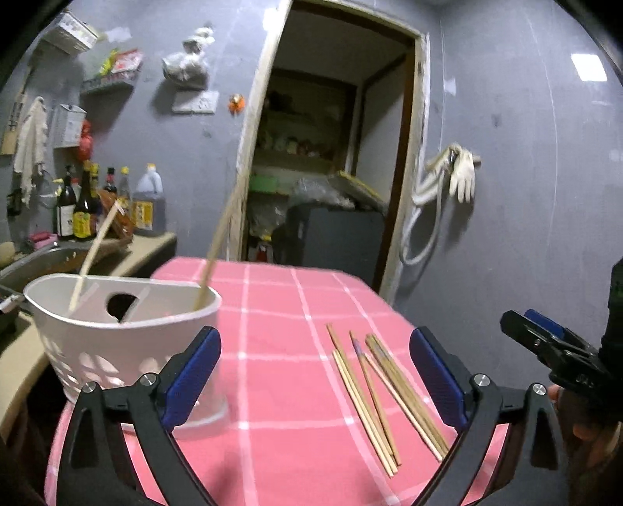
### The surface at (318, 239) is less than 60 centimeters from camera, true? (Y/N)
N

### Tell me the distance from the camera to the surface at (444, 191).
88.7 centimeters

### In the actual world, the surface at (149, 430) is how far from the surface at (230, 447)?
16.2 centimeters

